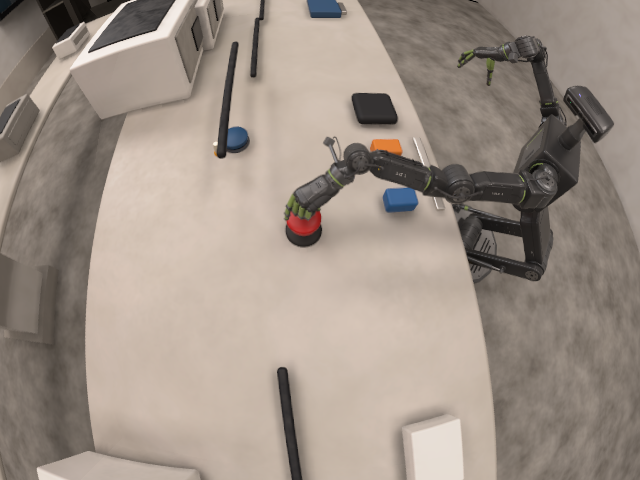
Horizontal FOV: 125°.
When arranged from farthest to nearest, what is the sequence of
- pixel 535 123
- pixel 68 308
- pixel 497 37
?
pixel 497 37 → pixel 535 123 → pixel 68 308

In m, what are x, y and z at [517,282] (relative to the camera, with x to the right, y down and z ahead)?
(1.400, 0.301, 1.733)

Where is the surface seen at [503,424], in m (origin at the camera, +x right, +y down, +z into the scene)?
(1.190, 1.196, 1.367)

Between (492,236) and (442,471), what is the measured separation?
4.524ft

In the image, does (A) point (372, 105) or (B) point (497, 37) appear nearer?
(A) point (372, 105)

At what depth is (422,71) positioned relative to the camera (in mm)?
2506

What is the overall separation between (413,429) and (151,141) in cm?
143.0

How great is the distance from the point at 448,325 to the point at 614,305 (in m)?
2.51

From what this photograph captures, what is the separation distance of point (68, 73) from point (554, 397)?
4.27 meters

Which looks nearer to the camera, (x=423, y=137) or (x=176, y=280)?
(x=176, y=280)

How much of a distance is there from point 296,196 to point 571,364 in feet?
7.82

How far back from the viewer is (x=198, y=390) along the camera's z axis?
741 millimetres

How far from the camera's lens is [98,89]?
0.94 metres

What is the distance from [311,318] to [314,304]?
4.4cm

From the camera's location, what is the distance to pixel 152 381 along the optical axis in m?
0.73

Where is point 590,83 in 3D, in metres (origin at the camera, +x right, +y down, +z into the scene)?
(3.498, -2.024, 2.219)

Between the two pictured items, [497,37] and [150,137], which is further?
[497,37]

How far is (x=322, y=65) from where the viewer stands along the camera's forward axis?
4.217 ft

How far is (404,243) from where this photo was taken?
95.2 cm

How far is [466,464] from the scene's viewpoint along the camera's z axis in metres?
0.68

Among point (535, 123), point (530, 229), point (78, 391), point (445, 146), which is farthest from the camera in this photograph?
point (535, 123)

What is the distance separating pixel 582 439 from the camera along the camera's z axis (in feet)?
4.13

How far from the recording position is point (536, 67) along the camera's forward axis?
77.3cm
